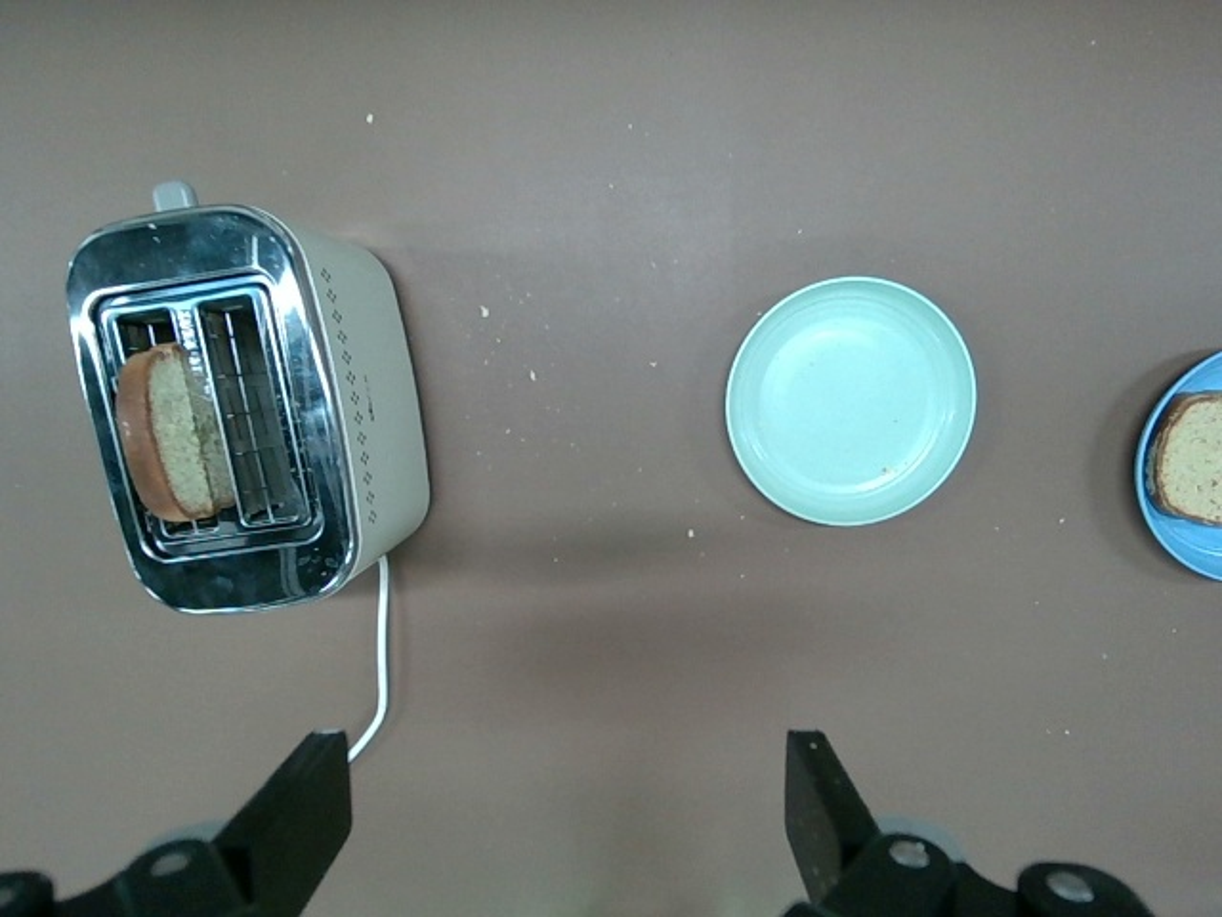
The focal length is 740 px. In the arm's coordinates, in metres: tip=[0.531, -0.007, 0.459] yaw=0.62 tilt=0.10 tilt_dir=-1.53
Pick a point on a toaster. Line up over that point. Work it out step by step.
Toaster: pixel (365, 430)
Going straight down, the gripper lands at: (637, 443)
Error right in the image: about -0.174 m
Error up in the image: about 0.031 m
Image right, in the arm's axes = (cos(yaw), sin(yaw)) = (cos(0.62), sin(0.62)) = (0.814, 0.581)
Image up, in the arm's axes = (-sin(yaw), cos(yaw)) = (-0.581, 0.814)
Move = error right * image right + error up * image up = -0.174 * (0.814, 0.581) + 0.031 * (-0.581, 0.814) = (-0.160, -0.076) m
New position = tip + move = (0.531, -0.007) + (-0.160, -0.076) = (0.371, -0.083) m
Length of the move = sqrt((-0.160)^2 + (-0.076)^2) = 0.177 m
Lined up before moving (within 0.02 m)? 0.177 >= 0.02, so no
